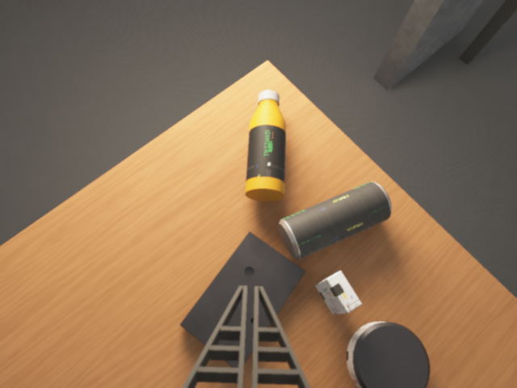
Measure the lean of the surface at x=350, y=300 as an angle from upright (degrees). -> 90
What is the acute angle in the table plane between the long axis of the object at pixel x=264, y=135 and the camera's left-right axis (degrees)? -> 87
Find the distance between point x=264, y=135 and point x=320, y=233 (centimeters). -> 14.2
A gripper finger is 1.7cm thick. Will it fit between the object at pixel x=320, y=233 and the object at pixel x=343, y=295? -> yes
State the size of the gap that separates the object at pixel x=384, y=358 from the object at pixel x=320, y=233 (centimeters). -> 10.0
